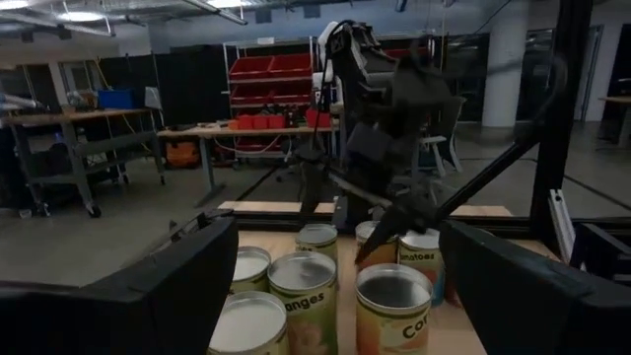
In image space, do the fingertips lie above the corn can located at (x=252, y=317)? Yes.
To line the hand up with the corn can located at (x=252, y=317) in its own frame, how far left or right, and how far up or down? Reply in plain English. Move the gripper 6.2cm left and 13.4cm down.
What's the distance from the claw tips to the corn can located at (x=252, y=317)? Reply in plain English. The corn can located at (x=252, y=317) is 18.2cm away.
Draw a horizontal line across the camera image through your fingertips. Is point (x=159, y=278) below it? Yes.
